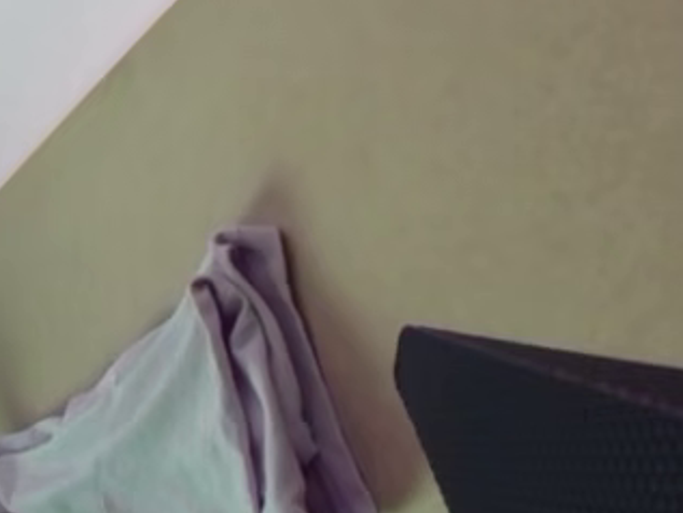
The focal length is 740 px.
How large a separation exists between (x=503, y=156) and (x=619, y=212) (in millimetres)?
55

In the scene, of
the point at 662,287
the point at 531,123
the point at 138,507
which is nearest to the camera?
the point at 662,287

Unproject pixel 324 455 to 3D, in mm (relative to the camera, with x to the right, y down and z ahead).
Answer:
(-6, 99, 360)

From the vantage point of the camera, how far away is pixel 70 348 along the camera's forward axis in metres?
0.552

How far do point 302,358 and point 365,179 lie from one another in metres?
0.095

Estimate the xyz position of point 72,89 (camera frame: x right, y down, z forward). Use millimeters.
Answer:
(-204, -127, 528)

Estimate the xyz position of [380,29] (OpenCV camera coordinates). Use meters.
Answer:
(0.020, -0.102, 0.325)

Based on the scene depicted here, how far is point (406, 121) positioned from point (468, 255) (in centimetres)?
6.5

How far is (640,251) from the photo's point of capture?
0.255 m

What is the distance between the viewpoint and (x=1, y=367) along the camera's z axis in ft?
2.150

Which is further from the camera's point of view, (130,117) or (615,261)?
(130,117)

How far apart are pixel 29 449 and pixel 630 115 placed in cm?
52.1

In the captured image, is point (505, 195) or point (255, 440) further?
point (255, 440)

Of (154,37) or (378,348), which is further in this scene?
(154,37)

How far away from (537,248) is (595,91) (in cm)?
6.4

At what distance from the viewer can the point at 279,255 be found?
376mm

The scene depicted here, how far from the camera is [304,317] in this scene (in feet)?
1.231

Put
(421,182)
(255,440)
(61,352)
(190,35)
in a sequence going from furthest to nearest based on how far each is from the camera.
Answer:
(61,352)
(190,35)
(255,440)
(421,182)

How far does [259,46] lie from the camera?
381 mm

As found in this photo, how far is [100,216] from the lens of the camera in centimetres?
50.7

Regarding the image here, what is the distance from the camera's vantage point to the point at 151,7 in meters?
0.450

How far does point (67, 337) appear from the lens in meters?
0.555

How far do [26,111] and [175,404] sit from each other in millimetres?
293
